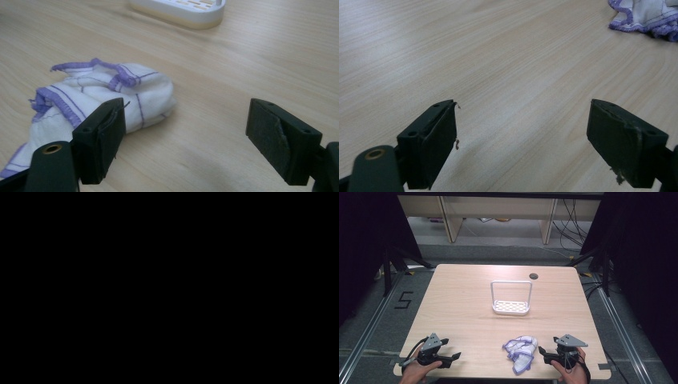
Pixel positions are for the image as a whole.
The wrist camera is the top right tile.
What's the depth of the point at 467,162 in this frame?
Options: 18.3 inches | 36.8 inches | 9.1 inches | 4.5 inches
4.5 inches
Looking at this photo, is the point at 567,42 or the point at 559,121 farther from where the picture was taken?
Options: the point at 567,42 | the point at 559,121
the point at 567,42
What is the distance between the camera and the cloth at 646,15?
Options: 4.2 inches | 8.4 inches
8.4 inches
